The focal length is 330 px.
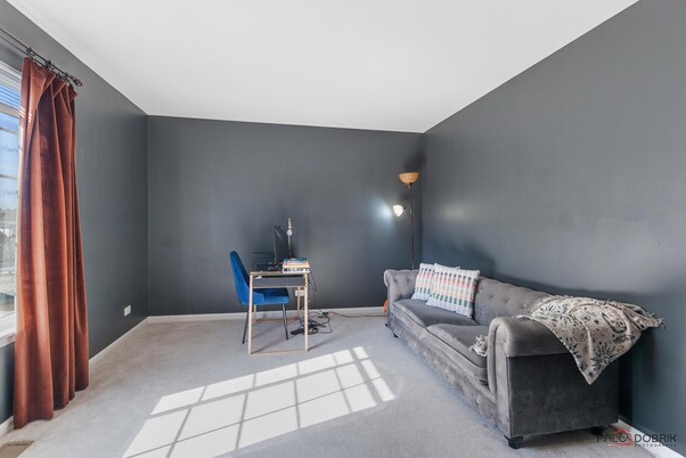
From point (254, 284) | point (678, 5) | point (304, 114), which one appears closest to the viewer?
point (678, 5)

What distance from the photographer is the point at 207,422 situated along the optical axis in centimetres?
210

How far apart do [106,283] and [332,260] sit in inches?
101

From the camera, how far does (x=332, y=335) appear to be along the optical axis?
3777 mm

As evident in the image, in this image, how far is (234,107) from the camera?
12.8 feet

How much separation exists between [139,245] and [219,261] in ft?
3.04

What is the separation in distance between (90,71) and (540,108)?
3885 millimetres

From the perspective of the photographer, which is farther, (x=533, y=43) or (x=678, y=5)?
(x=533, y=43)

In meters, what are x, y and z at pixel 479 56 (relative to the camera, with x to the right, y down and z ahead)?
(1.10, -1.39, 2.69)

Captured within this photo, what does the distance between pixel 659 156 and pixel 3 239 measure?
4.01 m

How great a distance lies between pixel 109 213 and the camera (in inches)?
129

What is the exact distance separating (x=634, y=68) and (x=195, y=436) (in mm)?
3445

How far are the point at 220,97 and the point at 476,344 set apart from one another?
11.1 ft

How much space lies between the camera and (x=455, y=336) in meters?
2.40

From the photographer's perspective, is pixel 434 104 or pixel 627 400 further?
pixel 434 104

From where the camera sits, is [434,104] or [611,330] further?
[434,104]

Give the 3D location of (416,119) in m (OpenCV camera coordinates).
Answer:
(0.95, -1.43, 4.33)

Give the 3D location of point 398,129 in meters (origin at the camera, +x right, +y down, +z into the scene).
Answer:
(0.79, -1.43, 4.78)

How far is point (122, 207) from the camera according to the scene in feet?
11.7

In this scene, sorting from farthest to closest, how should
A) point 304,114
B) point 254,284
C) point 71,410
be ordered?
1. point 304,114
2. point 254,284
3. point 71,410

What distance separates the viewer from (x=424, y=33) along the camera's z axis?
2.38 m

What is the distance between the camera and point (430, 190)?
15.5ft

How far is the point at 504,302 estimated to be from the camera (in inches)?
106
